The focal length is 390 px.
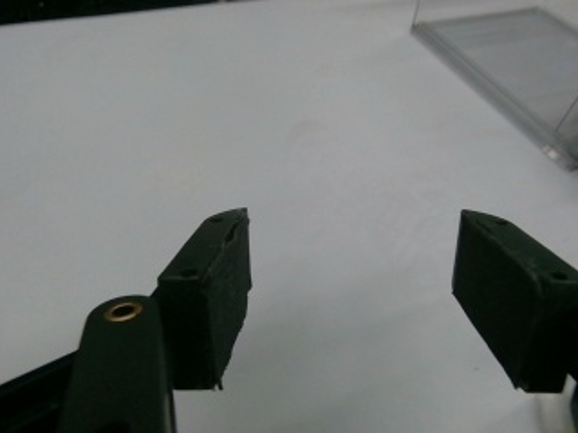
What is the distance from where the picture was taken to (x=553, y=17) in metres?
0.355

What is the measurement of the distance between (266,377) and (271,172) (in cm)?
11.2

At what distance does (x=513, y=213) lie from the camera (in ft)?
0.679

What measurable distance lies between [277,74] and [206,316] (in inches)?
9.61

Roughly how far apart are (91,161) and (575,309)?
23.2cm

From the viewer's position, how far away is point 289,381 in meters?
0.153

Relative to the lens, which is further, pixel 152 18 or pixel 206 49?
pixel 152 18

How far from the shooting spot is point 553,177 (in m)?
0.225

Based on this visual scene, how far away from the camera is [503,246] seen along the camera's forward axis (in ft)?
0.262

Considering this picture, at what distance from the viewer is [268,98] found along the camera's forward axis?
0.876 ft

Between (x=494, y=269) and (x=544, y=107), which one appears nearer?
(x=494, y=269)

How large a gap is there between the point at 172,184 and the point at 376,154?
11.9 cm

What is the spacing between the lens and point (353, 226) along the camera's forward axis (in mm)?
201

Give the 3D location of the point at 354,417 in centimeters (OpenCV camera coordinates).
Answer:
(2.5, 7.6, 14.5)

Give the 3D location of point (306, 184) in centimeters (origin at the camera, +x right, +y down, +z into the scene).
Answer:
(1.0, -1.8, 21.8)

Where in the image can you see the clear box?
(555,89)

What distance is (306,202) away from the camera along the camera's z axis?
210 mm

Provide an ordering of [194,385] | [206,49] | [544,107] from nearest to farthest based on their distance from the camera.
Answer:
[194,385], [544,107], [206,49]
